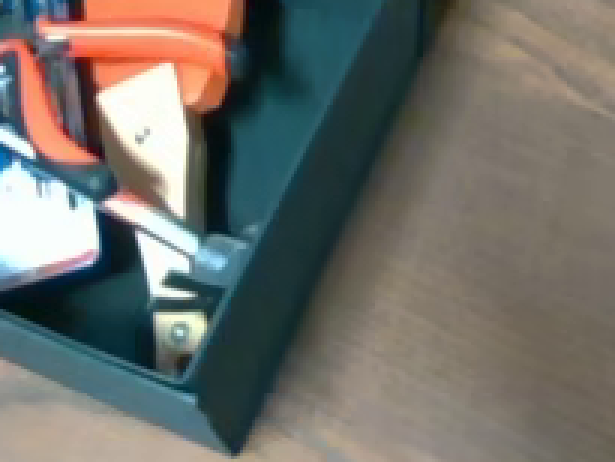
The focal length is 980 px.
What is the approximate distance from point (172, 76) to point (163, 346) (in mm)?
98

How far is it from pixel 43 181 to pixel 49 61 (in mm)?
44

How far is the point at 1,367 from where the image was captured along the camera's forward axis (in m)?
0.349

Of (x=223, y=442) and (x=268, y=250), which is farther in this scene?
(x=223, y=442)

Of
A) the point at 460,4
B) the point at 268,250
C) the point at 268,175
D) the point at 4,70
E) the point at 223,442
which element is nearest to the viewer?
the point at 268,250

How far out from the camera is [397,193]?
37.1 centimetres

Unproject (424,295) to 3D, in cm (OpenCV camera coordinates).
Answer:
(4.3, 2.4, 35.3)

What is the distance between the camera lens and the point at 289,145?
1.245 feet

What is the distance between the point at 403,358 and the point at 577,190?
9.5 centimetres

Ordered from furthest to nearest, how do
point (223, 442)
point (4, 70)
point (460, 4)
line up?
point (460, 4)
point (4, 70)
point (223, 442)

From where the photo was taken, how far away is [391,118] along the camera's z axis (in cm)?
38.2

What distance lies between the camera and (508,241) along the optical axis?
0.360 m

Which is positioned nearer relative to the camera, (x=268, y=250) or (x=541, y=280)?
(x=268, y=250)

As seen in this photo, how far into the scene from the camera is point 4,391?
1.132 ft

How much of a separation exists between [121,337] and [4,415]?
1.87 inches

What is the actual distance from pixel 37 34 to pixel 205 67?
6.1 cm

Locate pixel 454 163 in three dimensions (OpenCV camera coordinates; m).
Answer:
(0.057, -0.026, 0.375)

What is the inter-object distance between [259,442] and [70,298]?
0.087m

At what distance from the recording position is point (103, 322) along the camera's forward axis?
1.158ft

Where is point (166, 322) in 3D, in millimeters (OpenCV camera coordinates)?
(-47, 31, 330)

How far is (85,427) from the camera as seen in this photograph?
33.8cm

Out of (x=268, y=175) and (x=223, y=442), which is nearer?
(x=223, y=442)

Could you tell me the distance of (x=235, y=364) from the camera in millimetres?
291
